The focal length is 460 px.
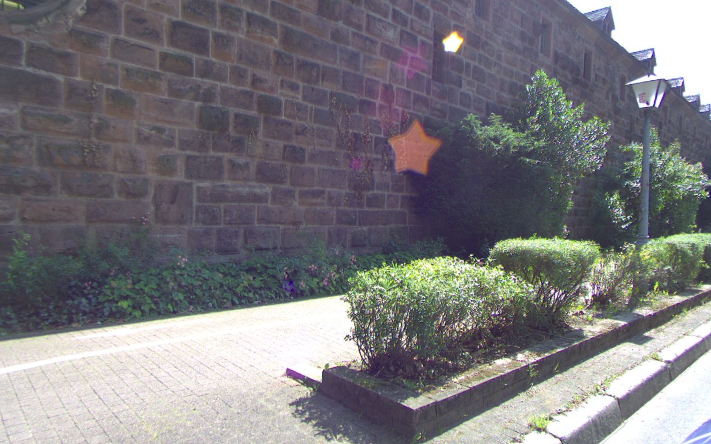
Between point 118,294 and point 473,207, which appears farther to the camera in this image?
point 473,207

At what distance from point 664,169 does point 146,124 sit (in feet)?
63.6

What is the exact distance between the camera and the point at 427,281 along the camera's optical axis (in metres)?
9.05

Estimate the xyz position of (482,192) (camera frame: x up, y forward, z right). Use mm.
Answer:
(668, 11193, 2984)

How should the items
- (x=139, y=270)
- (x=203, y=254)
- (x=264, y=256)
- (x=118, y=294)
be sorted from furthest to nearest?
(x=264, y=256), (x=203, y=254), (x=139, y=270), (x=118, y=294)

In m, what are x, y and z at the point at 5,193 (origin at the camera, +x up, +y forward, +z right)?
(0.35, 5.57, -4.46)

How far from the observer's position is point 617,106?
2169cm

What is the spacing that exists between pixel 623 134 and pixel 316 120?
1895cm

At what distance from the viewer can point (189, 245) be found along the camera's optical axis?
7.37 m

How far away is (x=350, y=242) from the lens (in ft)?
32.9

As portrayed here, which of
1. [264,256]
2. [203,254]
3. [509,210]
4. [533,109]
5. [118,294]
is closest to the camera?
[118,294]

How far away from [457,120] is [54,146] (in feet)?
27.3

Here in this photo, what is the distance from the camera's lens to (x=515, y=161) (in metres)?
11.6

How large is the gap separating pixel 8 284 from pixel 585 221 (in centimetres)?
1956

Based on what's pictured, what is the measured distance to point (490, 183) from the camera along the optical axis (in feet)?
37.8

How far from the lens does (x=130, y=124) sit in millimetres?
6632

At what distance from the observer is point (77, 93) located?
6064 millimetres

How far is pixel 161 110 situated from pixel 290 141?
2.55 meters

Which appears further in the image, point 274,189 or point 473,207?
point 473,207

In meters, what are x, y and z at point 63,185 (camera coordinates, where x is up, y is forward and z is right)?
(0.48, 6.05, -4.00)

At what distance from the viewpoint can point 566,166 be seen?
13.1 m

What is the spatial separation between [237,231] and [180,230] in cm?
102

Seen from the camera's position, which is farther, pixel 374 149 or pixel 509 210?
pixel 509 210
